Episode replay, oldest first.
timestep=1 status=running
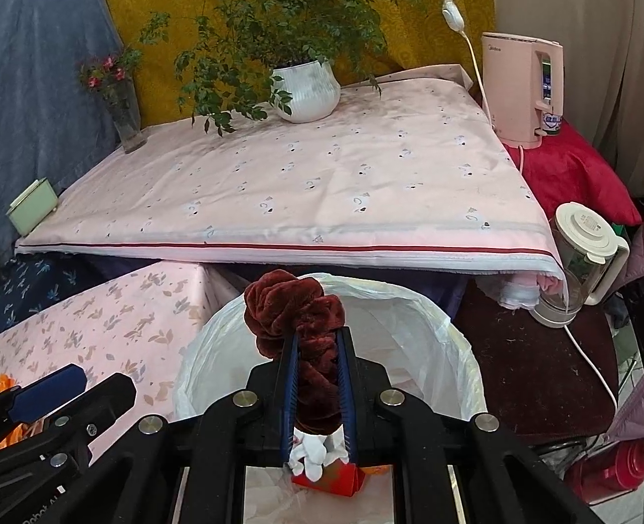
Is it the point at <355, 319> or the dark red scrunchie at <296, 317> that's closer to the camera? The nearer one is the dark red scrunchie at <296, 317>.
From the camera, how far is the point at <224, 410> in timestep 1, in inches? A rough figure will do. I'd say 3 inches.
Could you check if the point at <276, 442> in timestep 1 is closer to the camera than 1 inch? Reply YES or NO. NO
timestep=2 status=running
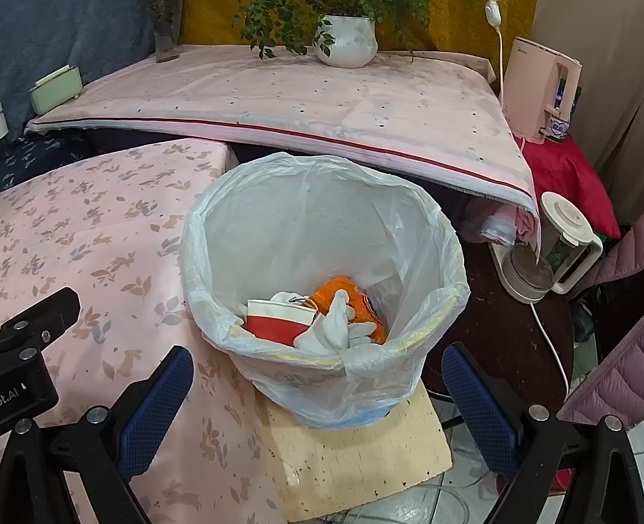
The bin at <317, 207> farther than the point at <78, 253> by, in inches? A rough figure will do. It's 5 inches deeper.
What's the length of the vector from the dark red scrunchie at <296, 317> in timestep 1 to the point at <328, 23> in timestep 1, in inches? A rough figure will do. Around 23 inches.
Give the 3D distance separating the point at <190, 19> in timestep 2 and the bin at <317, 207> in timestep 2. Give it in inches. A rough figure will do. Somewhere around 47 inches.
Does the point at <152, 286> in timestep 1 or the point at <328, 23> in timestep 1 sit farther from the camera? The point at <328, 23> in timestep 1 is more distant.
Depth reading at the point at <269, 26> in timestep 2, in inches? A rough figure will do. Roughly 21 inches from the viewpoint.
